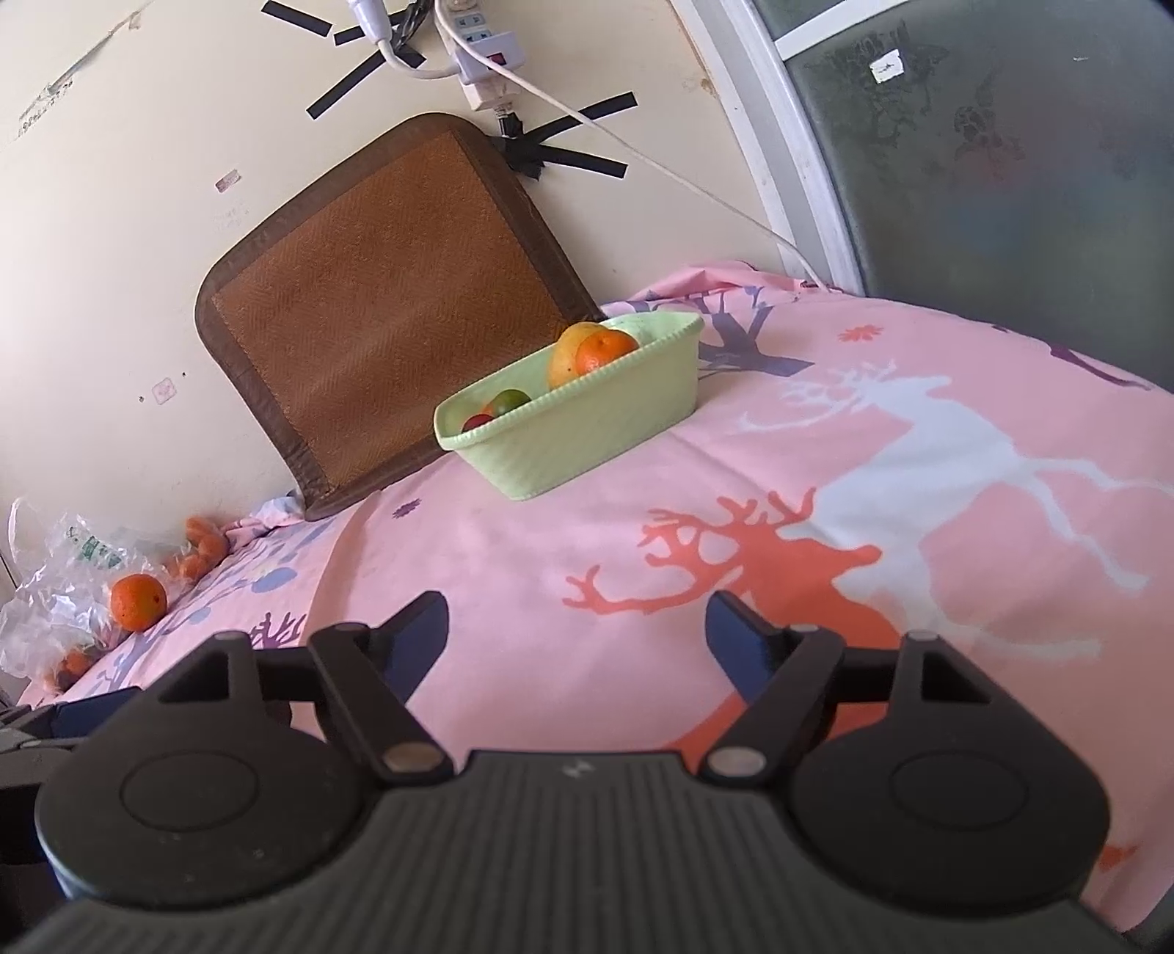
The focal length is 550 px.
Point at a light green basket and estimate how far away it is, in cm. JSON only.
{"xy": [588, 442], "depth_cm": 31.2}
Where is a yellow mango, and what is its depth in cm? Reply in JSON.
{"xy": [563, 356], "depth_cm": 37.3}
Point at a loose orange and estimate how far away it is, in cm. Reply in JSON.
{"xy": [139, 600], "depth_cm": 43.5}
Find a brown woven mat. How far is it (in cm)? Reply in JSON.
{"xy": [380, 307], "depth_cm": 54.2}
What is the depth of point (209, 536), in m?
0.572
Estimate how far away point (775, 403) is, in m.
0.295
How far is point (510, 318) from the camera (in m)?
0.564
